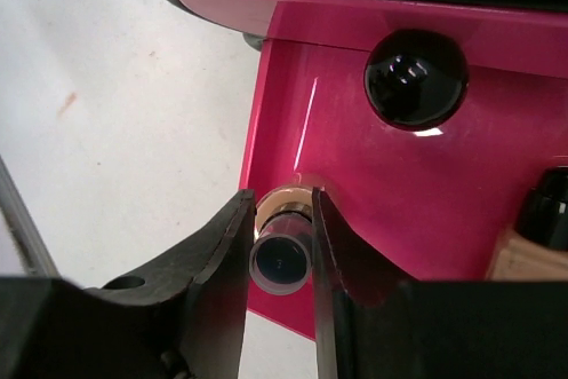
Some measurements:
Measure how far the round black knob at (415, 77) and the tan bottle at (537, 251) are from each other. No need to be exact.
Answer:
97mm.
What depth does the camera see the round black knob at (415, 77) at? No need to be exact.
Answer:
124mm.
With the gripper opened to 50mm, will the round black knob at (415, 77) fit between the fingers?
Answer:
Yes.
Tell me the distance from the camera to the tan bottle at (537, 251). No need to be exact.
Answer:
172mm.
